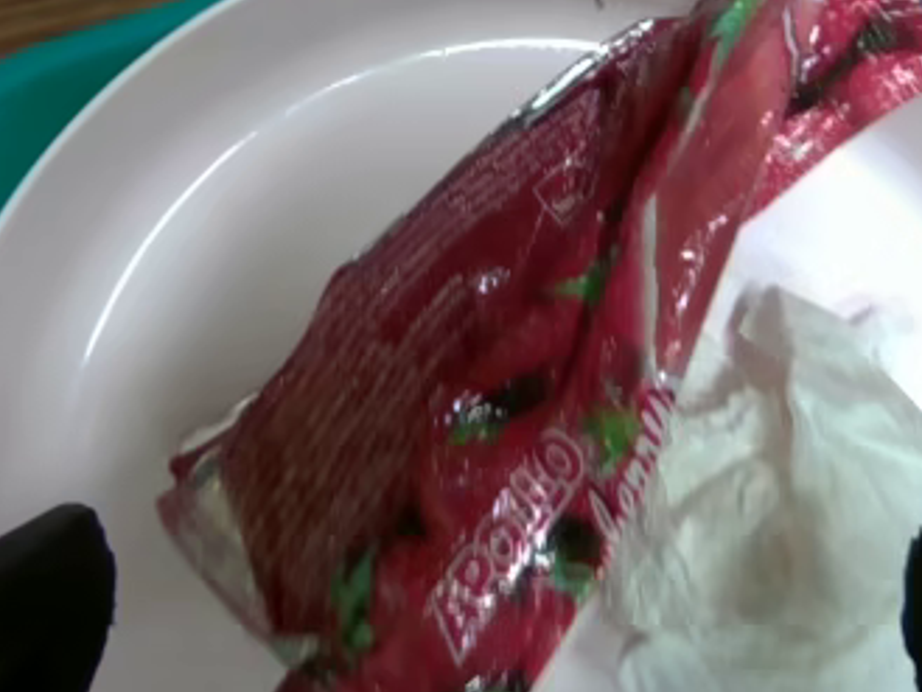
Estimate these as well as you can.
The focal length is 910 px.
gripper aim correction toward the large plate at pixel (x=239, y=163) (mm) ... 44 left and 17 up
tool tip to the large plate at pixel (x=239, y=163) along axis (mm) ... 68
